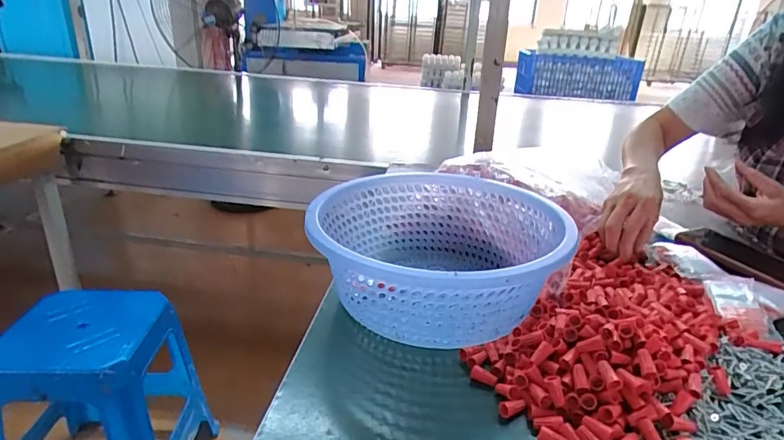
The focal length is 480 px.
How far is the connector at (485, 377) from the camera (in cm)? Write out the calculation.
Edges: (470, 370), (496, 382)
True span ~ 2.5 cm
Span in the image = sqrt((496 - 470)**2 + (382 - 370)**2) = 29 px
Distance from the camera = focal length * true span / span in the image = 480 * 2.5 / 29 = 41.4 cm
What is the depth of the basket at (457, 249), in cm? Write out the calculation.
Edges: (304, 232), (578, 232)
True span ~ 29.6 cm
Span in the image = 578 - 304 = 274 px
Distance from the camera = focal length * true span / span in the image = 480 * 29.6 / 274 = 51.9 cm
